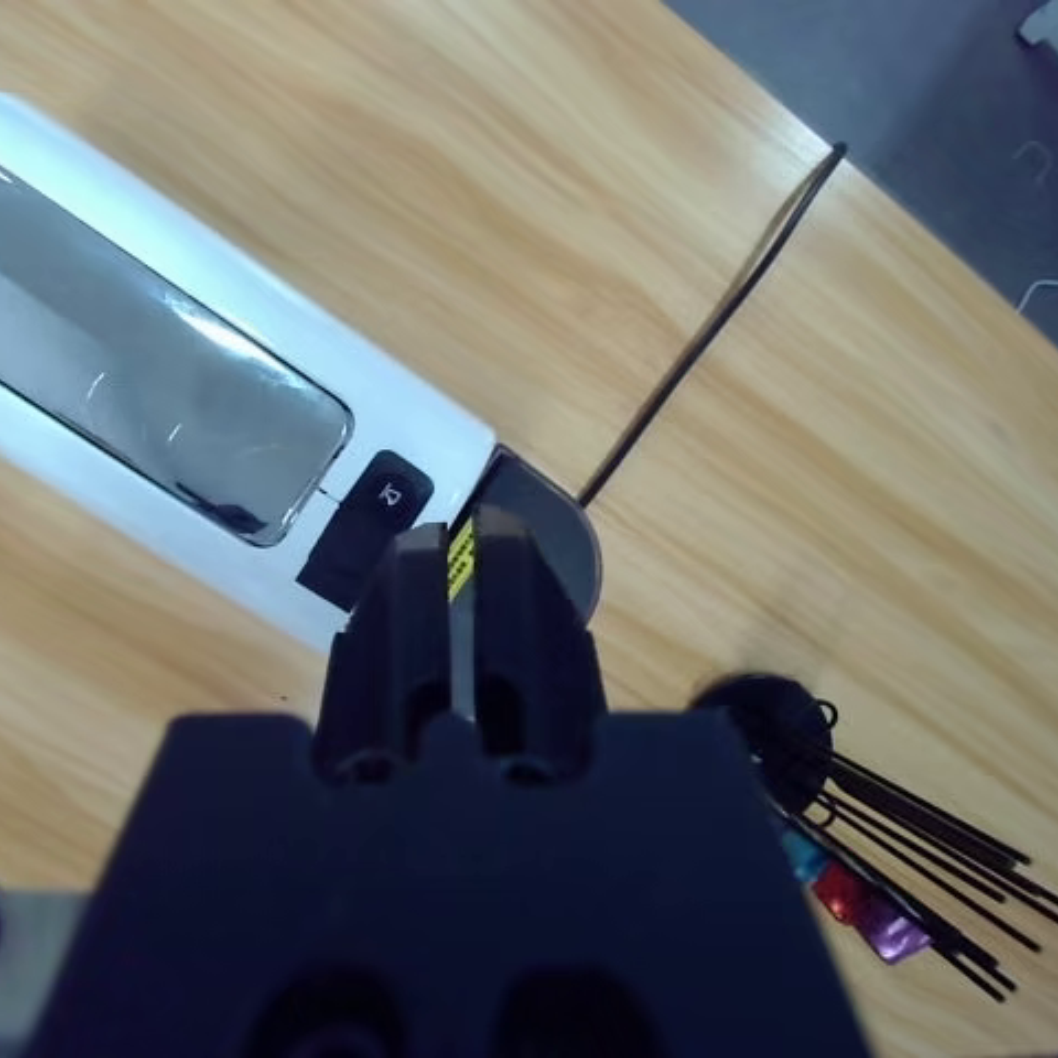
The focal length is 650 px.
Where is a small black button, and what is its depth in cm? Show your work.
Location: (389, 497)
Endpoints: (322, 596), (409, 465)
Size in pixels = sqrt((409 - 322)**2 + (596 - 465)**2) = 157 px
True size ~ 4.7 cm
Distance = focal length * true size / size in pixels = 650 * 4.7 / 157 = 19.5 cm
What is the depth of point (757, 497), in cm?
43.7
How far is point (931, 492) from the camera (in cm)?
45.0
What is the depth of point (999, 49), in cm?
120.3
